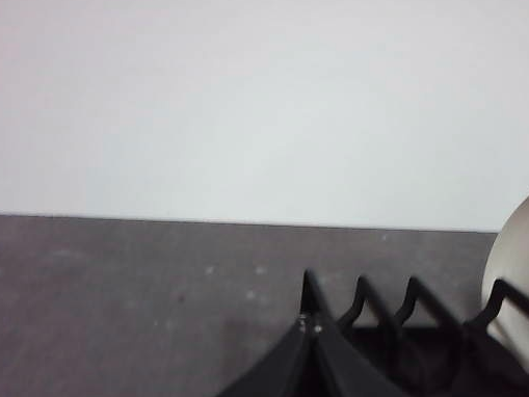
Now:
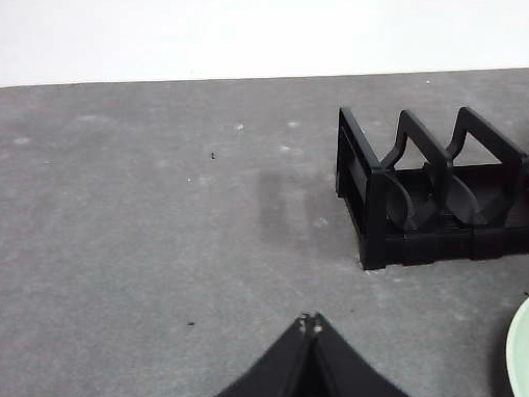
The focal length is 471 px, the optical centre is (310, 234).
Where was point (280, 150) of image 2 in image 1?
[246, 296]
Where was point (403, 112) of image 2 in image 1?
[361, 278]
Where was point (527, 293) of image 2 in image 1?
out of view
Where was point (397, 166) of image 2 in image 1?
[355, 325]
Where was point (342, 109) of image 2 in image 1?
[307, 271]
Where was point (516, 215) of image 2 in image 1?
[461, 379]
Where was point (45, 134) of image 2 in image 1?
[17, 266]
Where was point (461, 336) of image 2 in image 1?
out of view
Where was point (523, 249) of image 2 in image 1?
out of view
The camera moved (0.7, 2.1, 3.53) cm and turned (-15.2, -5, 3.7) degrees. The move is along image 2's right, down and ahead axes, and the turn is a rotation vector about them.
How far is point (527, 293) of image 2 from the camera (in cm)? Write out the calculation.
Same point in image 1: out of view, so can't triangulate
Depth by eye ≈ 31.4 cm
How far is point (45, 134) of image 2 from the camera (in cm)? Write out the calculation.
Same point in image 1: (17, 266)
Lens distortion: small
Corrected for the turn = (17, 266) rotated by (15.2, 5, -3.7) degrees = (67, 158)
Shift in y = 158 - 134 = 24 px
Pixels from centre = 158 - 234 = -76 px
Depth = (focal length * move down - pixels from centre * move ahead) / shift = (471 * 2.1 - (-76) * 3.53) / 24 = (989.1 - (-268.28)) / 24 = 1257.38 / 24 = 52.4 cm
